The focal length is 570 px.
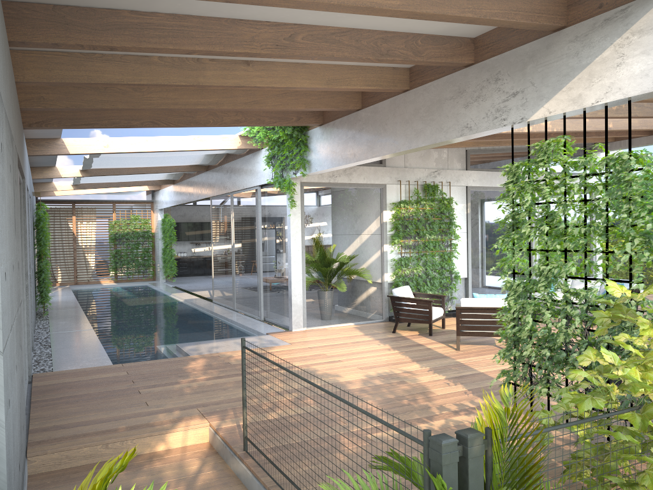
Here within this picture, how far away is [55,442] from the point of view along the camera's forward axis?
15.8ft

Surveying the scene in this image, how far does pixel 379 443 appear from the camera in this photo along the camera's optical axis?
467 centimetres

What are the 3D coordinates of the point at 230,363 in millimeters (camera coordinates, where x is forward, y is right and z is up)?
(7642, -1297, -1598)

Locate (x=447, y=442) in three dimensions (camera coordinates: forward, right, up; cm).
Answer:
(223, 48, -78)

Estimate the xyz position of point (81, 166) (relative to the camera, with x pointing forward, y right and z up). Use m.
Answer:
(13.50, -5.85, 1.88)

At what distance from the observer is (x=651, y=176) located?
4.21 m

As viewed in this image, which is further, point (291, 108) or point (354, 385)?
point (291, 108)

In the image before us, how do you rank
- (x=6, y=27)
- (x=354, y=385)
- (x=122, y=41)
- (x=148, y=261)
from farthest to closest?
1. (x=148, y=261)
2. (x=354, y=385)
3. (x=122, y=41)
4. (x=6, y=27)

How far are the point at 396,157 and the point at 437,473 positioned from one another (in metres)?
9.30

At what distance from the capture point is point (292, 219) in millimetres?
9994

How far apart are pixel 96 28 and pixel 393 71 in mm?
3516

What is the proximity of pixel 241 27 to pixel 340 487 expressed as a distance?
3.59 metres

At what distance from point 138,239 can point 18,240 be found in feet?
59.4

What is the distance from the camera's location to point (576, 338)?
4.83 m

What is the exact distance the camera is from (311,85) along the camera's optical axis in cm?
612

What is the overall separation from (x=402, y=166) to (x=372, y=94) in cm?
377

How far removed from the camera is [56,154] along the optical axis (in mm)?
9461

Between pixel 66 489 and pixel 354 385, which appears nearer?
pixel 66 489

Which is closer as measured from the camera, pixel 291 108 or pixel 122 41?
pixel 122 41

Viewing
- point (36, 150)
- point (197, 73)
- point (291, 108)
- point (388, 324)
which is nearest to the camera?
point (197, 73)

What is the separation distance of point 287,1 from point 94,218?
1944 centimetres

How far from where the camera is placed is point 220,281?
1402 cm

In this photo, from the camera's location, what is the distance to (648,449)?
2.97 meters
